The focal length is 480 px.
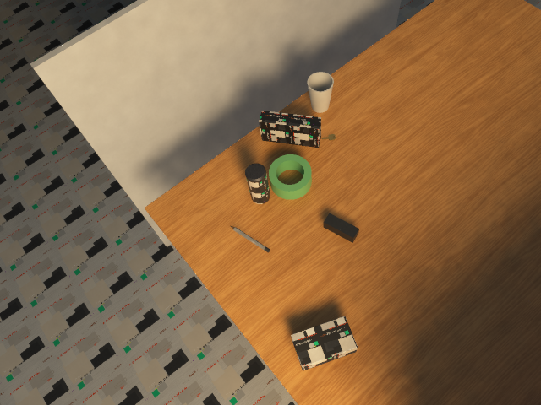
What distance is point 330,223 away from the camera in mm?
1225

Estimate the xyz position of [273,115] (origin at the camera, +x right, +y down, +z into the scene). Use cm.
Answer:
(0.8, -24.1, 132.2)

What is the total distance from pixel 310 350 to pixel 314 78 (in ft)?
2.47

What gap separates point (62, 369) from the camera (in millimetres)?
1969

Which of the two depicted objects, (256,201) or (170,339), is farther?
(170,339)

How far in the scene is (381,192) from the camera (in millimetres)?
1288

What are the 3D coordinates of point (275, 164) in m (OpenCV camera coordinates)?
(0.013, -0.104, 1.302)

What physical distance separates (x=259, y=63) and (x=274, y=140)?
45.0cm

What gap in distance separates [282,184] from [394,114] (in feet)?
1.35

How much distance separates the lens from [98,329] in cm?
203.3

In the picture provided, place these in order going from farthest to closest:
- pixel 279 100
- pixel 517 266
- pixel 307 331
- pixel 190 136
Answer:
pixel 279 100
pixel 190 136
pixel 517 266
pixel 307 331

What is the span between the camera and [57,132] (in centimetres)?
254.2

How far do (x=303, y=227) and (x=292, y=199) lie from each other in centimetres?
8.7

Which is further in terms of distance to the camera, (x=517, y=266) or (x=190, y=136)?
(x=190, y=136)

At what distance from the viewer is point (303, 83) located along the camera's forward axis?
198.0 centimetres

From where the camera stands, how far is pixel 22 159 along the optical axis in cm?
247.8

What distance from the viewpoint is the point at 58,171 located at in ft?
7.95
